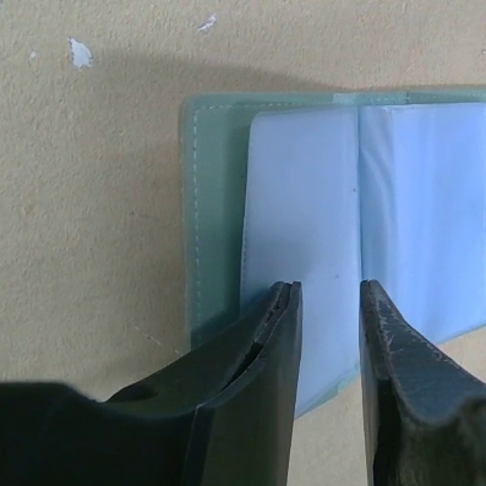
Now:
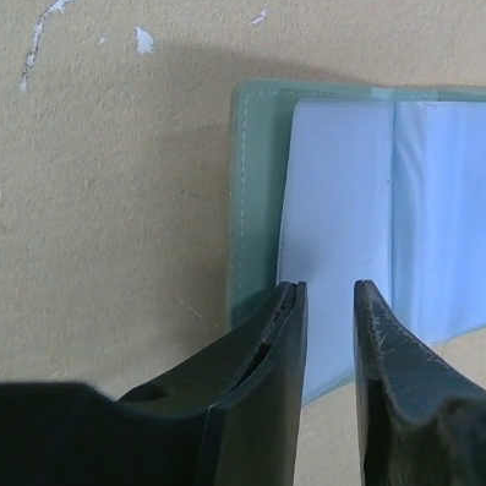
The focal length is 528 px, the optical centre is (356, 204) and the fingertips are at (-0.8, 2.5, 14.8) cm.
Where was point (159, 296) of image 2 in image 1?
[112, 325]
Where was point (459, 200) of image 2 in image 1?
[432, 206]
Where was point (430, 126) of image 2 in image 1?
[397, 132]
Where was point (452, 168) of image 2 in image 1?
[423, 173]
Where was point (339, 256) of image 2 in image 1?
[307, 270]
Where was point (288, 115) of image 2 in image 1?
[244, 130]
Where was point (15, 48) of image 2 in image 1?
out of view
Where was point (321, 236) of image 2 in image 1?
[286, 250]
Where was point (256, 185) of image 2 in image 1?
[211, 205]
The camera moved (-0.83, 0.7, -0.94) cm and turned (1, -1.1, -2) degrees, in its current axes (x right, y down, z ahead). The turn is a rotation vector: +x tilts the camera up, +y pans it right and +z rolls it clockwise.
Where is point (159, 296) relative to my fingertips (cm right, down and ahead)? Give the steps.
Match in image 1: (112, 325)
Lens distortion: small
Corrected for the turn = (112, 325) rotated by (-1, 1.1, 2) degrees = (119, 325)
Shift in x = 119 - 159 = -40 px
Pixels from centre = 119 - 356 = -237 px
Depth = (focal length · move right - pixels from centre · move ahead) / shift = (528 · (-0.83) - (-237) · (-0.94)) / (-40) = (-438.24 - 222.78) / (-40) = -661.02 / (-40) = 16.5 cm
Right of the camera = (x - centre x) · depth / focal length = (159 - 356) · 16.5 / 528 = -6.2 cm
Down from the camera = (y - centre y) · depth / focal length = (296 - 204) · 16.5 / 528 = 2.9 cm
Offset = (right, down, depth) - fingertips = (-6.2, 2.9, 16.5) - (-0.8, 2.5, 14.8) = (-5.4, 0.4, 1.7) cm
Would the fingertips close on that exact spot? no
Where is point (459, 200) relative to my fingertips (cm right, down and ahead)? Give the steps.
Match in image 1: (432, 206)
Lens distortion: small
Corrected for the turn = (432, 206) rotated by (-1, 1.1, 2) degrees = (442, 218)
Shift in y = 218 - 200 = 18 px
Pixels from centre = 218 - 204 = 14 px
Depth = (focal length · move down - pixels from centre · move ahead) / shift = (528 · 0.7 - 14 · (-0.94)) / 18 = (369.6 - (-13.16)) / 18 = 382.76 / 18 = 21.3 cm
Right of the camera = (x - centre x) · depth / focal length = (459 - 356) · 21.3 / 528 = 4.2 cm
Down from the camera = (y - centre y) · depth / focal length = (200 - 204) · 21.3 / 528 = -0.2 cm
Offset = (right, down, depth) - fingertips = (4.2, -0.2, 21.3) - (-0.8, 2.5, 14.8) = (5.0, -2.7, 6.5) cm
Would the fingertips close on that exact spot? no
